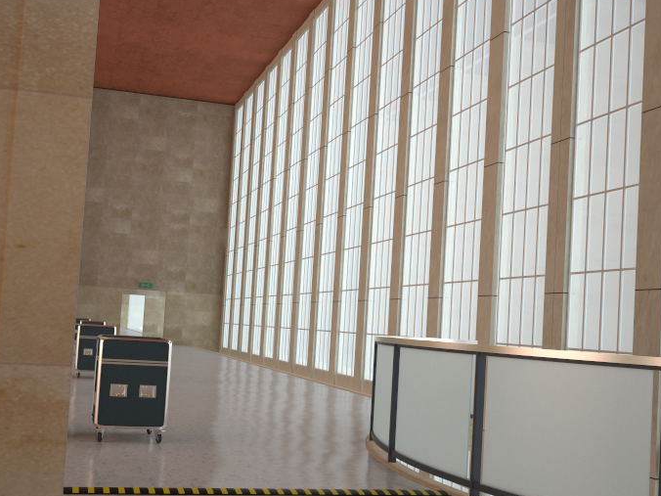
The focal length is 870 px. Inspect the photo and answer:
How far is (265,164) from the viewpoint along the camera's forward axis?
2024 inches

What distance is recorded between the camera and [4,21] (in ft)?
21.5

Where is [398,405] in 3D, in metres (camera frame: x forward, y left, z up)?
(12.00, -0.94, -2.19)

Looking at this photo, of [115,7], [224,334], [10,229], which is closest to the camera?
[10,229]

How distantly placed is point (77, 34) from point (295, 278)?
116 ft

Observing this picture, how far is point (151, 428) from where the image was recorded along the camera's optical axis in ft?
41.3

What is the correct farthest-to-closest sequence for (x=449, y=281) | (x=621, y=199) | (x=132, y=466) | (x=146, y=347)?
(x=449, y=281) > (x=621, y=199) > (x=146, y=347) > (x=132, y=466)

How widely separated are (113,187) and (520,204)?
4252 cm

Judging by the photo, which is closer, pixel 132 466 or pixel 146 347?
pixel 132 466

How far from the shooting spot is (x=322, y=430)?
1546cm

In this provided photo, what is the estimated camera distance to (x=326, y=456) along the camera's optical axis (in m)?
12.4

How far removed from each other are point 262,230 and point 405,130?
72.9 feet

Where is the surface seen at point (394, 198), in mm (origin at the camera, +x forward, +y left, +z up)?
(30447, -2235, 1738)

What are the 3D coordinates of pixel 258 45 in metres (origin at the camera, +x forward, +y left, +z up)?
(48.73, 4.03, 11.31)

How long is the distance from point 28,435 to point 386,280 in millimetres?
24422

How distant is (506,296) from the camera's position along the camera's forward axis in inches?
873

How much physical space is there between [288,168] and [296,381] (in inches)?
729

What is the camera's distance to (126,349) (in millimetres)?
12585

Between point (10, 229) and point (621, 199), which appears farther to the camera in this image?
point (621, 199)

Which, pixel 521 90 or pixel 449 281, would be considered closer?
pixel 521 90

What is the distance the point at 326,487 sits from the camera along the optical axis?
10.0 metres

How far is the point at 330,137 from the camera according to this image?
38.8 metres

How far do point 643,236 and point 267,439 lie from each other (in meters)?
8.40
